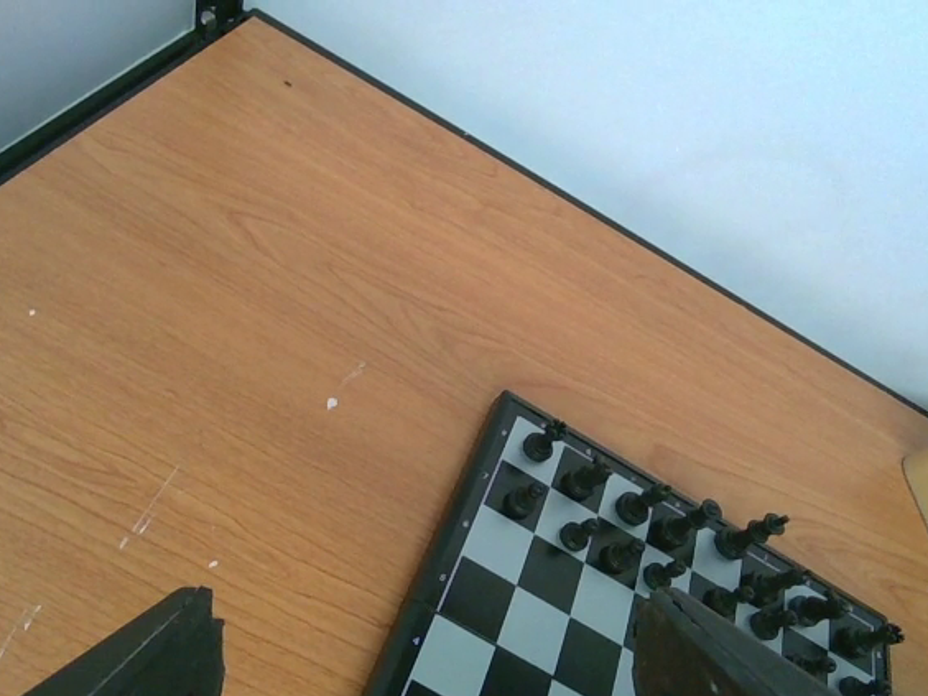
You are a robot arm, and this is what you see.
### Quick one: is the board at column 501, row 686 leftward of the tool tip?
no

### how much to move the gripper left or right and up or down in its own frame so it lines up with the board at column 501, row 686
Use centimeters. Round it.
right 3 cm, then down 17 cm

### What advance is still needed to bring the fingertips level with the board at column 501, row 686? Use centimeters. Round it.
14 cm

